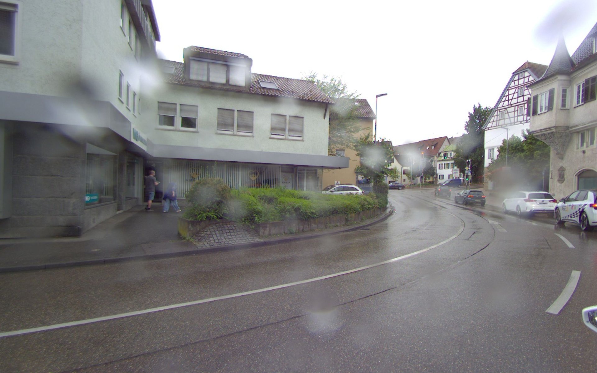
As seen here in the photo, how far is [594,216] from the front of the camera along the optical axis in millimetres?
10985

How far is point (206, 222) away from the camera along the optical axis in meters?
8.99

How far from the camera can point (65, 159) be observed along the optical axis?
831 centimetres

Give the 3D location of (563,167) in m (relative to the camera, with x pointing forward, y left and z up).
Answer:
(21.95, -18.88, 1.44)

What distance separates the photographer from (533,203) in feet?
57.2

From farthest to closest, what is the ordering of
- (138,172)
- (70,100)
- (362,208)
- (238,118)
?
(238,118) → (138,172) → (362,208) → (70,100)

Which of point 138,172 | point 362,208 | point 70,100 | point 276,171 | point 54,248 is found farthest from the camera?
point 276,171

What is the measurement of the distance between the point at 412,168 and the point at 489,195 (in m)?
35.0

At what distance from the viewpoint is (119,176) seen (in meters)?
13.5

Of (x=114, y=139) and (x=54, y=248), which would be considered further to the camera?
(x=114, y=139)

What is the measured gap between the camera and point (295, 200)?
11.7 metres

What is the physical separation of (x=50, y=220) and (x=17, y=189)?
1.06 meters

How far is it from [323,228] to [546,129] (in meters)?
20.6

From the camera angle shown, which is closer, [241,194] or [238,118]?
[241,194]

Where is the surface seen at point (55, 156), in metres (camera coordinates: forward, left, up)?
(8.16, 6.55, 0.82)

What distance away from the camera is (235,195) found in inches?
397

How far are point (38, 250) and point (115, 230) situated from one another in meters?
2.33

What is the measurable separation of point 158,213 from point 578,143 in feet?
86.9

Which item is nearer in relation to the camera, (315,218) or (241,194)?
(241,194)

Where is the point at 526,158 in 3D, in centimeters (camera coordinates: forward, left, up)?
(3243, -2392, 306)

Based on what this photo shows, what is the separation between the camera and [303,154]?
754 inches

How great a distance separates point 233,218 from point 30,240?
5087 millimetres

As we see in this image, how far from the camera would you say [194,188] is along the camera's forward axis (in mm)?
9180
